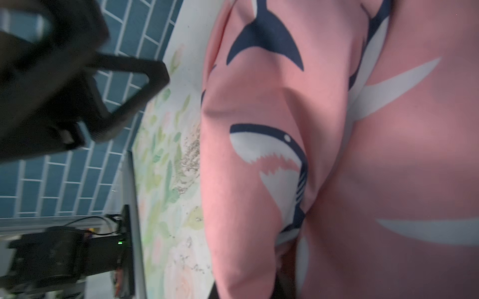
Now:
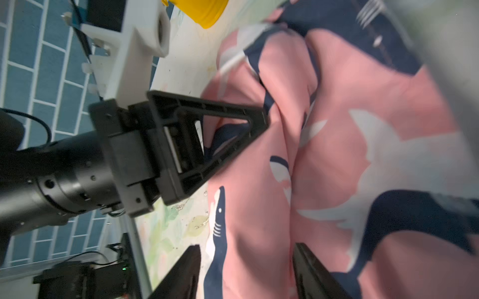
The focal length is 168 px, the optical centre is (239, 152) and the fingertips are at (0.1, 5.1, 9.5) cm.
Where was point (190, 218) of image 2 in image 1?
[192, 207]
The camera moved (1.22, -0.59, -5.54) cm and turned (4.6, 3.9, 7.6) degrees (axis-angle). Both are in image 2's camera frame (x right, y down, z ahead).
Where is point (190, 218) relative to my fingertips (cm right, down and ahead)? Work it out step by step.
Match in image 1: (192, 207)
Lens distortion: small
Corrected for the turn = (192, 207) rotated by (-4.6, -3.9, -7.6) degrees = (187, 231)
Disparity in y = 231 - 218 = 13 px
Pixels from centre = 231 - 152 = 79 px
Depth = (focal length * move down - pixels from centre * move ahead) / disparity = (168 * (-0.59) - 79 * (-5.54)) / 13 = (-99.12 - (-437.66)) / 13 = 338.54 / 13 = 26.0 cm
Right of the camera ~ -7.7 cm
Down from the camera ~ 9.6 cm
Offset = (right, down, depth) - fingertips = (-7.7, 9.6, 26.0) - (0.1, 5.1, 9.5) = (-7.8, 4.5, 16.5) cm
If I closed now, would that point be between the fingertips? no
